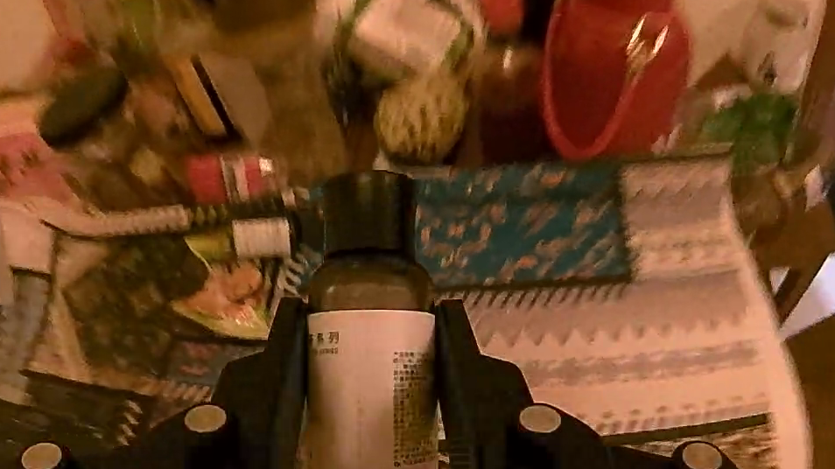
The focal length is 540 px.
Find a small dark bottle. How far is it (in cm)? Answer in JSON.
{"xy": [371, 385], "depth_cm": 9.7}
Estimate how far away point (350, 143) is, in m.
0.476
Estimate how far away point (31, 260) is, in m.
0.452
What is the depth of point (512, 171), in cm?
38.4
